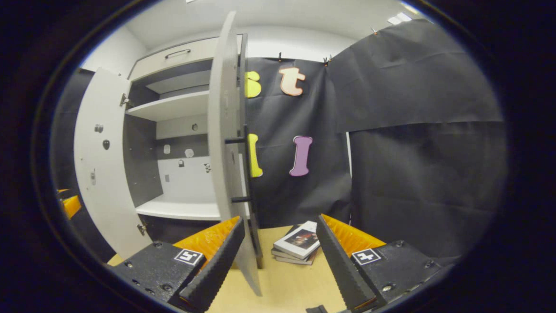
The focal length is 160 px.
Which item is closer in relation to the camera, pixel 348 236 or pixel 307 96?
pixel 348 236

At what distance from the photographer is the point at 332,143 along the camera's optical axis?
1034 mm

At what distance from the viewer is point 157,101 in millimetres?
396

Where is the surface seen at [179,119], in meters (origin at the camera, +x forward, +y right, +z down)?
(0.635, -0.499, -0.217)

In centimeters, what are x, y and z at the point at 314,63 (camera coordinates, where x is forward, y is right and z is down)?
(100.6, 30.0, -86.5)

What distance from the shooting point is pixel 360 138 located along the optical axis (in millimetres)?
803

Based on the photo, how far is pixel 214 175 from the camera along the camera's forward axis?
0.172 meters

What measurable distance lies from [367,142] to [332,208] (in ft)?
1.974

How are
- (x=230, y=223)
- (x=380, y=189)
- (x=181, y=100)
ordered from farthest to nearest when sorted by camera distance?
(x=380, y=189), (x=181, y=100), (x=230, y=223)

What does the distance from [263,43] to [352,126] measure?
1057 millimetres

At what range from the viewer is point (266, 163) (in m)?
0.970

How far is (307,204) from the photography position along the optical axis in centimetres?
102.6

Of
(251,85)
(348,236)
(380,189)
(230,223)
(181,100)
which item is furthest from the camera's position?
(251,85)

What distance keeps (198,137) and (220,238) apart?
2.235 feet

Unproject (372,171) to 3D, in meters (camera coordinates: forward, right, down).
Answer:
(0.724, 0.517, 0.091)

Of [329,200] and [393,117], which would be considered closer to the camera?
[393,117]

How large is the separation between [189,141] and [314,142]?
30.56 inches

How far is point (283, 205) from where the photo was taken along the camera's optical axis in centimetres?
100.3

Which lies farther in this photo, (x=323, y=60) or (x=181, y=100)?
(x=323, y=60)

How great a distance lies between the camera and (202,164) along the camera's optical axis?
67.0 cm

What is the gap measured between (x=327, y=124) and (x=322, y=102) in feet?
0.624

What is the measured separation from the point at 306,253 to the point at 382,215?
1.579 feet

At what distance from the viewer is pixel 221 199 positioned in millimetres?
174
